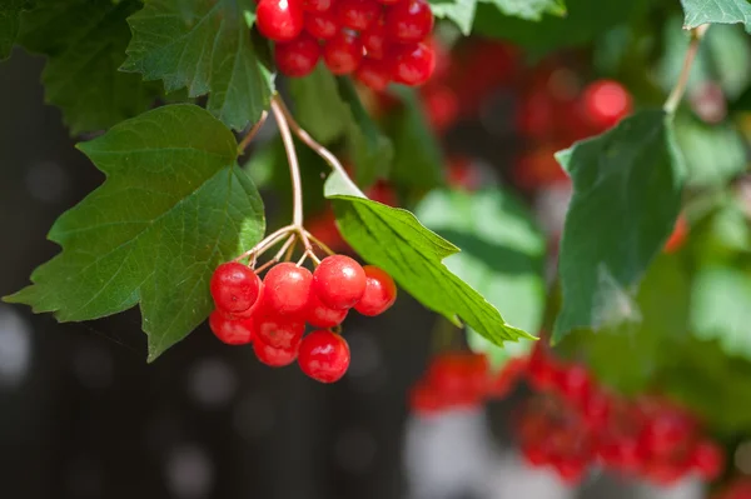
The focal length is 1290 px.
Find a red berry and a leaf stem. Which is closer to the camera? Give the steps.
Red berry: pixel (339, 282), depth ≈ 20.2 cm
Leaf stem: pixel (685, 70), depth ≈ 26.0 cm
Depths: 20.2 < 26.0
Answer: red berry
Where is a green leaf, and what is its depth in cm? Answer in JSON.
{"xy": [616, 218], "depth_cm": 25.2}
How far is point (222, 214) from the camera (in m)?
0.21
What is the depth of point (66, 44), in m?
0.23
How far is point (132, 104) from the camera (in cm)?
23.5
